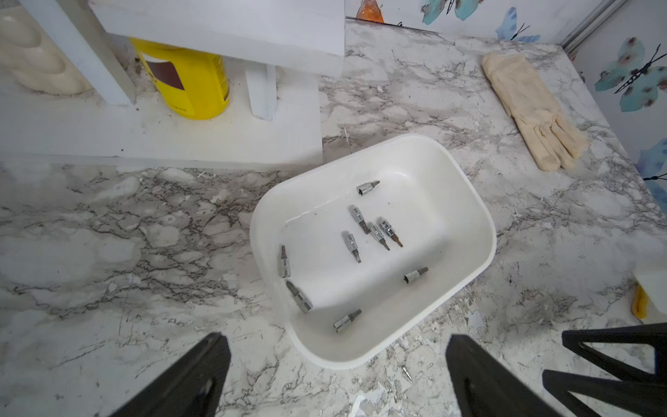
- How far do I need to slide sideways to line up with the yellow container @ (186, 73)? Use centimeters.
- That's 14.1 cm to the left.
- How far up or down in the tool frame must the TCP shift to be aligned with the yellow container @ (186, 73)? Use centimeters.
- Go 9.9 cm up.
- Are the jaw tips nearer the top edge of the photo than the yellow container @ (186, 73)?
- No.
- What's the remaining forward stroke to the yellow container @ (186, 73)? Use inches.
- About 7.4 in, forward only.
